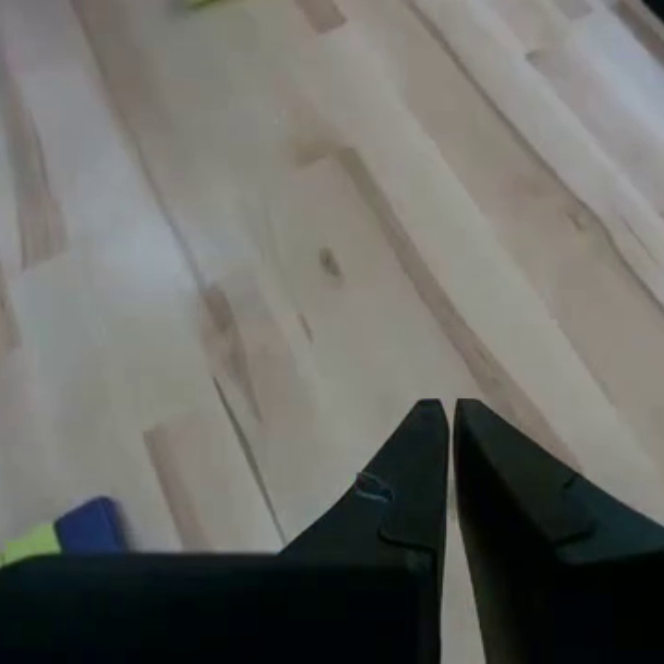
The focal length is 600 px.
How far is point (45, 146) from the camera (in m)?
0.384
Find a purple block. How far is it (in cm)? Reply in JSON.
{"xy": [87, 526], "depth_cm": 27.9}
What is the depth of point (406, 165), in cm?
36.7
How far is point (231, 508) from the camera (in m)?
0.293
